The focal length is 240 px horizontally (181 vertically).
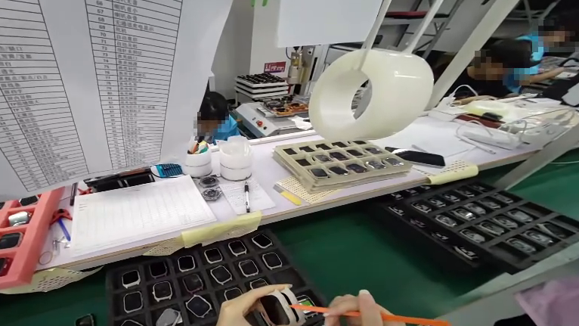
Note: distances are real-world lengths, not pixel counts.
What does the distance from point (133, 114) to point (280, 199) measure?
17.29 inches

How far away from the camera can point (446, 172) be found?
2.739 feet

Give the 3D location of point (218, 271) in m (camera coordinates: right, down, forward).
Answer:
(-0.160, 0.339, 0.510)

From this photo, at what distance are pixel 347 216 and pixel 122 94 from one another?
2.543ft

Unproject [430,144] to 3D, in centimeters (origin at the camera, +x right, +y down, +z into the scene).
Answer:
(44.9, -6.9, 98.9)

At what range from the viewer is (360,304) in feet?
0.80

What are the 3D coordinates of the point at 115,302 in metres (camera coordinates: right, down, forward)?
(-0.356, 0.389, 0.385)

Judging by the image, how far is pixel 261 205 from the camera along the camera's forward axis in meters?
0.56

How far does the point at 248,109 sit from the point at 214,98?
417mm

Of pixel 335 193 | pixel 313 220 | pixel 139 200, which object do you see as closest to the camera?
pixel 139 200

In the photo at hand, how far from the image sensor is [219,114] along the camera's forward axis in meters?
1.06

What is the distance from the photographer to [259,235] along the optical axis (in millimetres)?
634

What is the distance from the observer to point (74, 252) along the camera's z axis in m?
0.35

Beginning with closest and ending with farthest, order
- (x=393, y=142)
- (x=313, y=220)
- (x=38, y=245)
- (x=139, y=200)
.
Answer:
1. (x=38, y=245)
2. (x=139, y=200)
3. (x=313, y=220)
4. (x=393, y=142)

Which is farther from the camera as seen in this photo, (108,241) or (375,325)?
(108,241)

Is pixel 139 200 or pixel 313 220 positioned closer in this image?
pixel 139 200

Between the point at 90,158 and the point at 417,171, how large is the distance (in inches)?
31.47

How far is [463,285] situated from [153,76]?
3.165 feet

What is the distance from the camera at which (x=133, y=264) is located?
0.48m

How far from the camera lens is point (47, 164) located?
0.18m

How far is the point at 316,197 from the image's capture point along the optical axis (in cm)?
63.8

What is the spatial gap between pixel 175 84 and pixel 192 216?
0.39 meters

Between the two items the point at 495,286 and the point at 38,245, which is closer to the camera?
the point at 38,245
